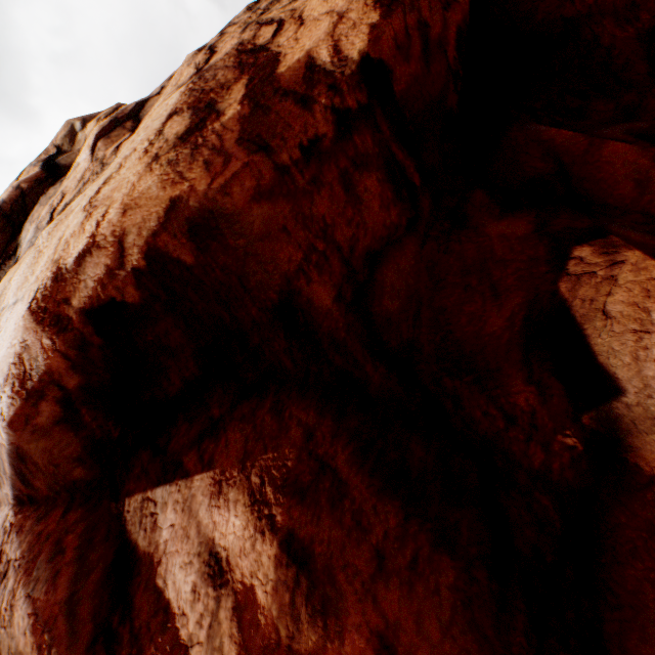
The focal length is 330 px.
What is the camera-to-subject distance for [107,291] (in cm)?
304

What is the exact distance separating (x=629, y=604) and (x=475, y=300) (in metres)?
2.31

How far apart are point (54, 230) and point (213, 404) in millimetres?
3204

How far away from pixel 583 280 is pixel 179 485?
12.2ft

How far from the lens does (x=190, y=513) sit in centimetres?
263

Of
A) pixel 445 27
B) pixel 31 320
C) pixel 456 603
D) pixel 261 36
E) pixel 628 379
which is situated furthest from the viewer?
pixel 261 36

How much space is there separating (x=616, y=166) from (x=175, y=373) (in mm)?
4858

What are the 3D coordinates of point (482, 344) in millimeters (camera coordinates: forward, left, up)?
(2943, -1393, -152)

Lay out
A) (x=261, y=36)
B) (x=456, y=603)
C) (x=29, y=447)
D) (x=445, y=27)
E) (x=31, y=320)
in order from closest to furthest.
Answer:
(x=456, y=603) → (x=29, y=447) → (x=31, y=320) → (x=445, y=27) → (x=261, y=36)

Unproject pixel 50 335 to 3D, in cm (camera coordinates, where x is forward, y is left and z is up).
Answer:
(307, 260, -7)

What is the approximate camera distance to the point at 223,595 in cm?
222

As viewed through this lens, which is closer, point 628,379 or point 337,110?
point 628,379

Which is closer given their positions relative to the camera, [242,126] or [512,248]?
[512,248]

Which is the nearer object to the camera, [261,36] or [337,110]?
[337,110]

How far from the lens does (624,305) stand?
2.41m

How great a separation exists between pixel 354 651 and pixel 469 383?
206 centimetres

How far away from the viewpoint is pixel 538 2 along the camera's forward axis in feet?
17.0

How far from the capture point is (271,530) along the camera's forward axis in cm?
229

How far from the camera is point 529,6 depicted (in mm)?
5215

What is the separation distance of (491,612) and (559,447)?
122cm

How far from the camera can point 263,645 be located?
6.56 ft

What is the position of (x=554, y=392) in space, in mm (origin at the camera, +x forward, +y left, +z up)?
(2607, -1805, -517)

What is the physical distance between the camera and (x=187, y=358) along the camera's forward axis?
345 centimetres
